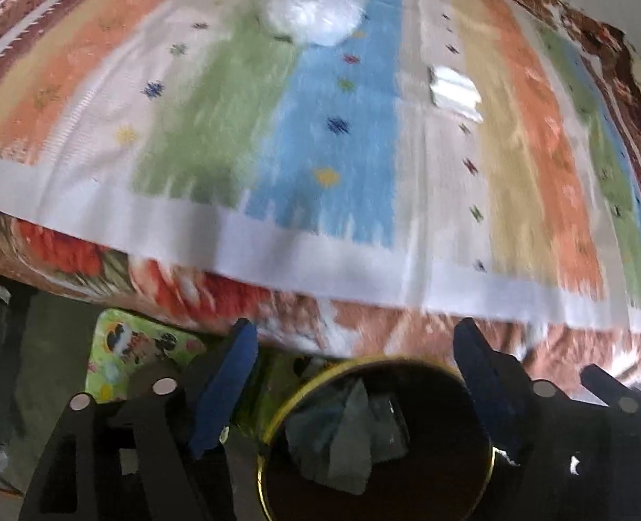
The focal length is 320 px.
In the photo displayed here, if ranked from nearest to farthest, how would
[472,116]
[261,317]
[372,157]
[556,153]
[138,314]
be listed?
[261,317], [372,157], [472,116], [556,153], [138,314]

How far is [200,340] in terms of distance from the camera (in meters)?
0.491

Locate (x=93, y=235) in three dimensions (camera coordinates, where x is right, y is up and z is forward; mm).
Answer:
(-179, 16, 207)

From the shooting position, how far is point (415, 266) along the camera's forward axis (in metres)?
0.249

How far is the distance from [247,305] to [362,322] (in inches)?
3.47

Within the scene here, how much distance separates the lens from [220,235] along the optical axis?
22.3cm

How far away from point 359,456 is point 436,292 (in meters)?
0.267

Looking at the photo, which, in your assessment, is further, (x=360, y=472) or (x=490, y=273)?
(x=360, y=472)

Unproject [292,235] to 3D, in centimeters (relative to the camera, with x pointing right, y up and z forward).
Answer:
(-2.1, 1.8, 23.8)

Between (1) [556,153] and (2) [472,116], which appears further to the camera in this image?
(1) [556,153]

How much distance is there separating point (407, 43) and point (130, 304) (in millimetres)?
452

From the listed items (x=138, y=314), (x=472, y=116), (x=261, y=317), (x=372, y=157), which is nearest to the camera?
(x=261, y=317)

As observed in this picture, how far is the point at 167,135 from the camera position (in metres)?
0.240

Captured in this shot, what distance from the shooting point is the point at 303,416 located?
0.383 m

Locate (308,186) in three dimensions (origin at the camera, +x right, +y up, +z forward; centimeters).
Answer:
(-1.0, 5.9, 25.3)

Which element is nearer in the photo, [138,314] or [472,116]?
[472,116]

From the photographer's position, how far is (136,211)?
21.7 centimetres

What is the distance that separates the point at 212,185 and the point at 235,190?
19 millimetres

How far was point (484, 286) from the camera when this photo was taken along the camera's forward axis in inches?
10.07

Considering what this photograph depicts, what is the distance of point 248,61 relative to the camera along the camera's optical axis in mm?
283

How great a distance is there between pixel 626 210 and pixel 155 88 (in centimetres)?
71.0

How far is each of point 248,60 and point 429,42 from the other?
265 mm

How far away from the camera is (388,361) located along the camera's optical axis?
0.905 feet
